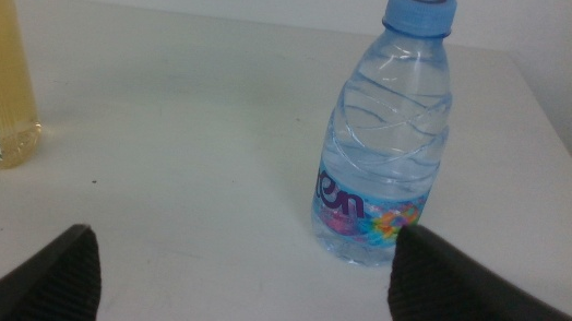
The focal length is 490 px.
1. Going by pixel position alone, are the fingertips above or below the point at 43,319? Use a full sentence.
In the picture, the fingertips are above the point at 43,319.
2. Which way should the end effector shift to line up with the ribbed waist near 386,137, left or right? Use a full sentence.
With the gripper as reference, the ribbed waist near 386,137 sits to the right.
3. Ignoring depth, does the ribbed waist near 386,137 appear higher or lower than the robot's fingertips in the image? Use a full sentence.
In the image, the ribbed waist near 386,137 appears higher than the robot's fingertips.
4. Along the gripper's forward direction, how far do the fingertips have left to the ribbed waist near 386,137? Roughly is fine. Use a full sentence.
The forward distance from the fingertips along the gripper's pointing direction to the ribbed waist near 386,137 is 13 cm.
